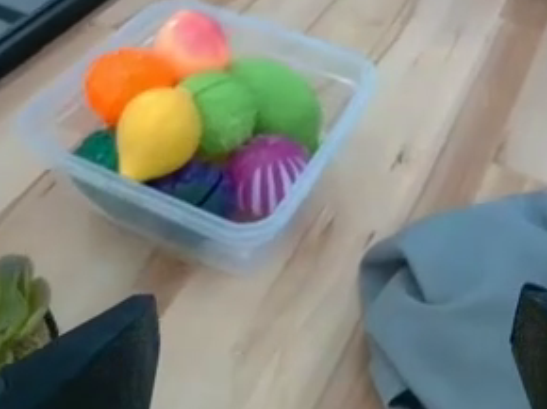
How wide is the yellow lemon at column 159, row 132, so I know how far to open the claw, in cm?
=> Roughly 4.6 centimeters
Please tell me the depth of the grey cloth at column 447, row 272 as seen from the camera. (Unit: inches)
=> Roughly 12.2 inches
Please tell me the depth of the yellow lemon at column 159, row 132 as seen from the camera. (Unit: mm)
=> Roughly 321 millimeters
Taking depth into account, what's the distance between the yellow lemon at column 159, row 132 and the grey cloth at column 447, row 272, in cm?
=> Roughly 16.5 centimeters
